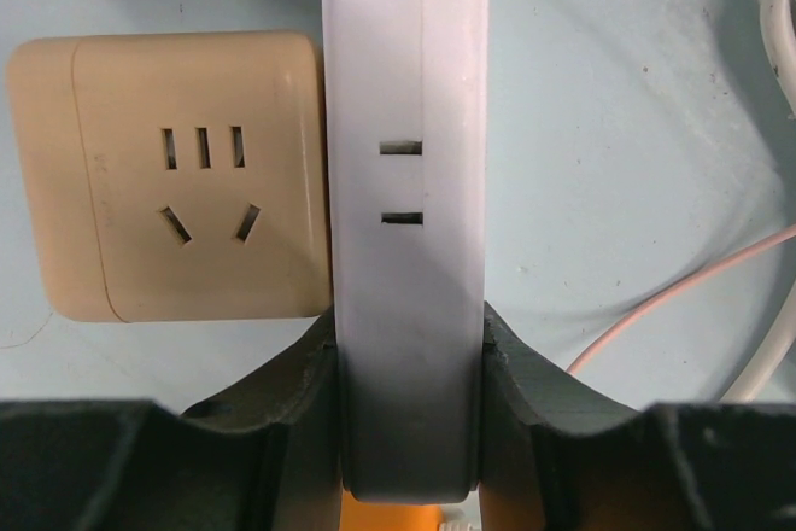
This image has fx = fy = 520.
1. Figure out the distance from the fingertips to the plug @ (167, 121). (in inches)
3
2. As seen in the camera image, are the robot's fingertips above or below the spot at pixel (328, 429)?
above
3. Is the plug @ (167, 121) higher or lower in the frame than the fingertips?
higher
